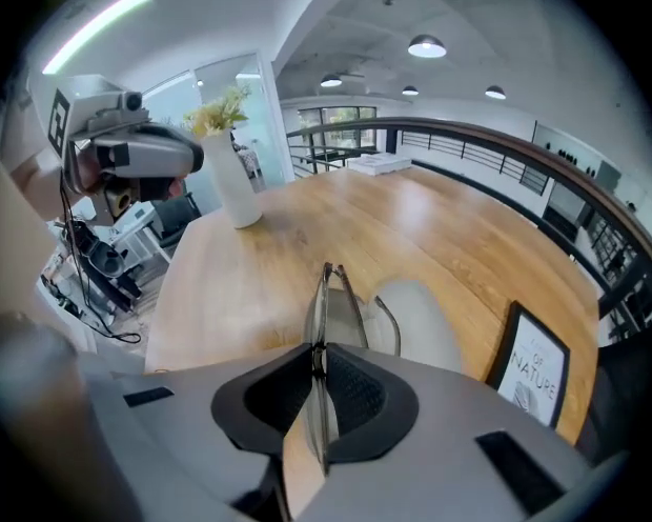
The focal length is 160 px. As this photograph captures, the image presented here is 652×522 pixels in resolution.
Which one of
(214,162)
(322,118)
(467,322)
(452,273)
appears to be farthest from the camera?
(322,118)

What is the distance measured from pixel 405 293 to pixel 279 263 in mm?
218

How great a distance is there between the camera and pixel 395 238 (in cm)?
29.6

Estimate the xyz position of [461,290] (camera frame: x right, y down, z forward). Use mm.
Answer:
(204, 44, 197)

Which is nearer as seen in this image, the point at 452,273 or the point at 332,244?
the point at 452,273

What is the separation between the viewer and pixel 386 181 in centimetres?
51.2

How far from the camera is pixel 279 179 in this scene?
2690 millimetres

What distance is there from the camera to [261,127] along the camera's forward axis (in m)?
2.124

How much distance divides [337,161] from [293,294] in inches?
274.15

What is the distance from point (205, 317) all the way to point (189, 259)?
22.1 centimetres

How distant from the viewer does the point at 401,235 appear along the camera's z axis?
30.0 centimetres

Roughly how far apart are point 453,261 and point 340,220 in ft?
0.811

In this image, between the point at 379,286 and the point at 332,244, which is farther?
the point at 332,244

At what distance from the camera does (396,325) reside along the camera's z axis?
17.6 centimetres

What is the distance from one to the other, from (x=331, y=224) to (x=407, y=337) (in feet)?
0.886

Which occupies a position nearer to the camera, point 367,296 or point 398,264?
point 367,296

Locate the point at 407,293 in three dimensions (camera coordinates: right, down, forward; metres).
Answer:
(0.114, 0.045, 0.206)

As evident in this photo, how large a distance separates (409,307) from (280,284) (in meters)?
0.196

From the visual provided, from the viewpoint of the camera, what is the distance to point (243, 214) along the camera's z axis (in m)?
0.384

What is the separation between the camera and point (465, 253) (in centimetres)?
24.4

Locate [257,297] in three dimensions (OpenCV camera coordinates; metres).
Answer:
(-0.111, 0.058, 0.241)

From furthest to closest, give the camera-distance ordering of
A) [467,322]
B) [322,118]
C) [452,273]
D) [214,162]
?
[322,118], [214,162], [452,273], [467,322]

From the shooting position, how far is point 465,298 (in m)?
0.188
